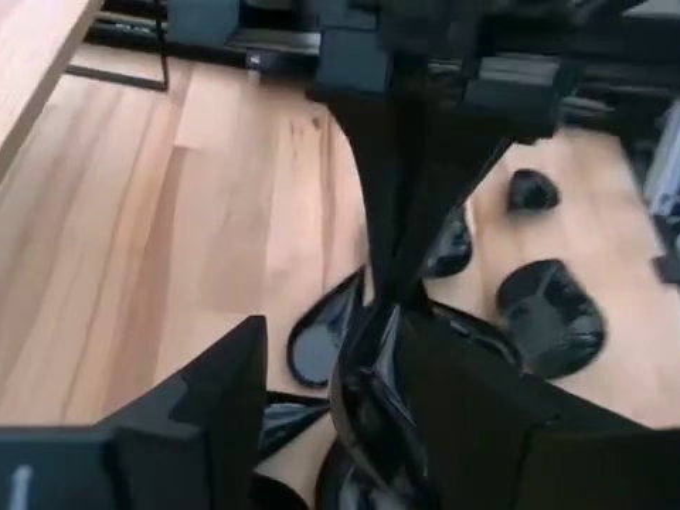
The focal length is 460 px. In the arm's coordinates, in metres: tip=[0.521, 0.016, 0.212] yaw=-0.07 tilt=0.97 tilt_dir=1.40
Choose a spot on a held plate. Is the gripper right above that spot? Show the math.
Held plate: pixel (366, 404)
Where the gripper would land: (268, 480)
Gap right in the image ≈ 0.017 m
Gap up in the image ≈ -0.003 m
Image right, in the arm's axes = (cos(yaw), sin(yaw)) = (cos(-0.07), sin(-0.07)) = (0.998, -0.070)
Image up, in the arm's axes = (-sin(yaw), cos(yaw)) = (0.070, 0.998)
Move = gap right * image right + gap up * image up = 0.017 * (0.998, -0.070) + (-0.003) * (0.070, 0.998) = (0.017, -0.004) m
Goal = tip + move = (0.521, 0.016) + (0.017, -0.004) = (0.538, 0.012) m
Distance to move = sqrt(0.017^2 + (-0.004)^2) = 0.017 m
Lined up (within 0.02 m)? 0.017 < 0.02, so yes
